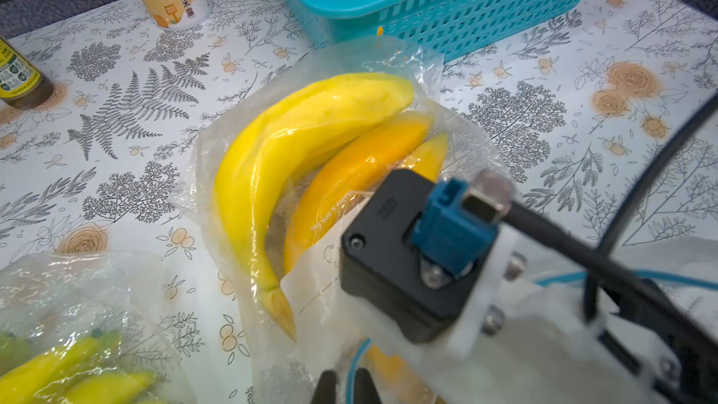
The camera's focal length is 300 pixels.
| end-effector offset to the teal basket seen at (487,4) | Right: 4.8 inches, up: 4.7 inches, forward: 9.1 inches. |
